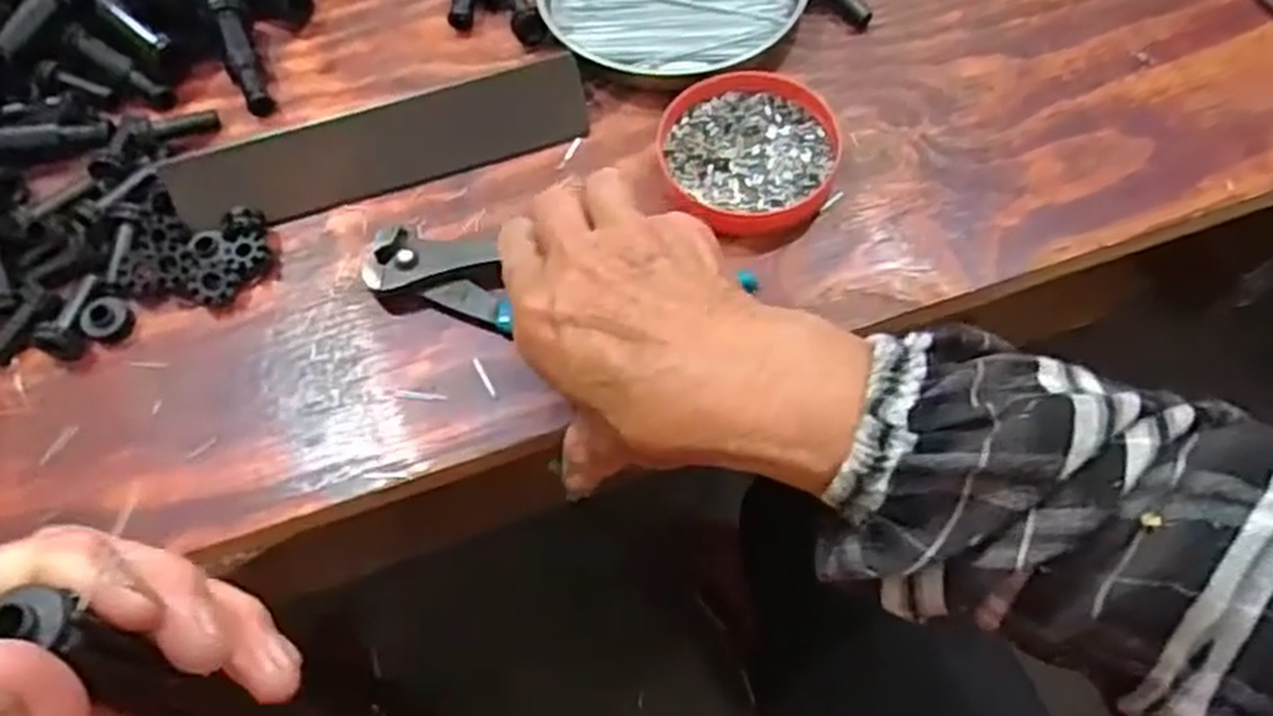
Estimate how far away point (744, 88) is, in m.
0.403
